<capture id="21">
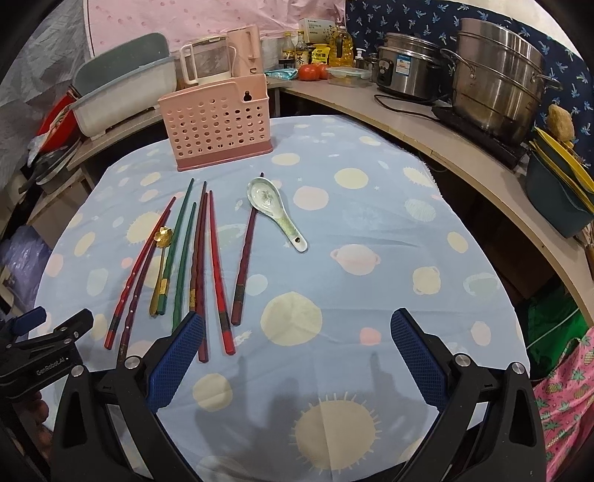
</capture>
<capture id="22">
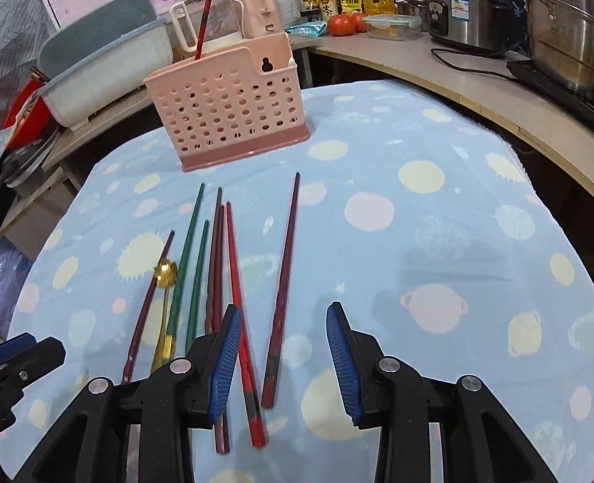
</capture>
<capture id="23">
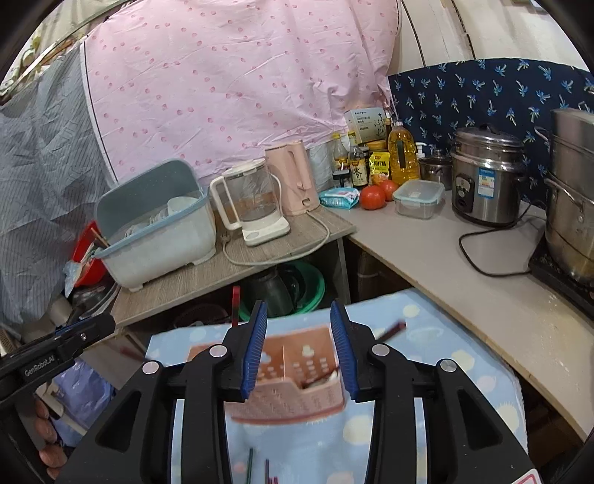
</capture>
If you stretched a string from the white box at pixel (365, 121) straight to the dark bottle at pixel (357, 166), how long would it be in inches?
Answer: Around 10.8 inches.
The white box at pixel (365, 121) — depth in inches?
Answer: Around 36.6 inches.
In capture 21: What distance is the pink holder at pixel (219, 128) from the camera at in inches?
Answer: Around 13.2 inches.
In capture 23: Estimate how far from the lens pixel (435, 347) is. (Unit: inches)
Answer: Around 12.7 inches.
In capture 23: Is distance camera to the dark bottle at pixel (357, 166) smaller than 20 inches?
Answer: No.
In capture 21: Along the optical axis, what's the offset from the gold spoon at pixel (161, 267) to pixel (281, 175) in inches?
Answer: Around 4.3 inches.
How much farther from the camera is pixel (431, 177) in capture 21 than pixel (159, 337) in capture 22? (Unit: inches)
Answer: 6.9 inches.
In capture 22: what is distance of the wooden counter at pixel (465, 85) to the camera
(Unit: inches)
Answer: Around 14.9 inches.
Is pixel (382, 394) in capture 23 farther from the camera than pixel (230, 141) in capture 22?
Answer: No.
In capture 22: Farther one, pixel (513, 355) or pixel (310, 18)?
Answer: Pixel (310, 18).
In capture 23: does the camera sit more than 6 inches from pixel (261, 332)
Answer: No.
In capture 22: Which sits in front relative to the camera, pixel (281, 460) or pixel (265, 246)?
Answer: Pixel (281, 460).
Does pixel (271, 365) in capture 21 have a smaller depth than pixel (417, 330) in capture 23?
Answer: Yes.
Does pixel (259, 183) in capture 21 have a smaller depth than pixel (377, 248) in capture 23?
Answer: Yes.
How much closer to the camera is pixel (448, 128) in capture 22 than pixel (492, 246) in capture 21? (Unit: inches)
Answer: 3.0 inches.
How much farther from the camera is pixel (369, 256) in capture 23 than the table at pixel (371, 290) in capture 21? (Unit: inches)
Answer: 22.9 inches.
